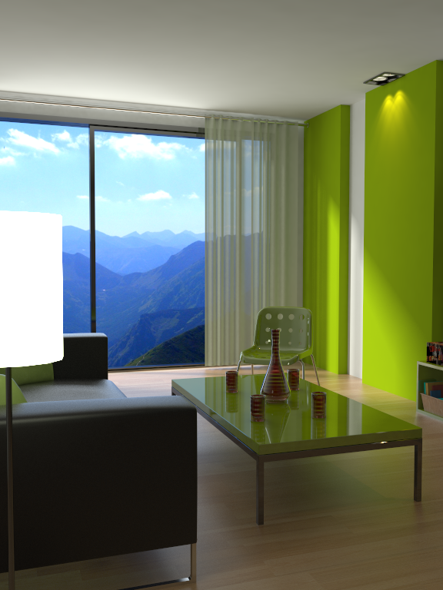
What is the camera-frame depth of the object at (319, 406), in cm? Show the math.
Opposite edges: (318, 391), (318, 418)
Actual span across the line of sight ≈ 13.7 cm
Span in the image = 418 - 391 = 27 px
Focal length ≈ 680 px
Depth = focal length × actual span / span in the image = 680 × 13.7 / 27 = 345.0 cm
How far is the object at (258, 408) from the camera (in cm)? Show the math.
Opposite edges: (257, 394), (257, 422)
Actual span across the line of sight ≈ 13.7 cm
Span in the image = 422 - 394 = 28 px
Depth = focal length × actual span / span in the image = 680 × 13.7 / 28 = 332.7 cm
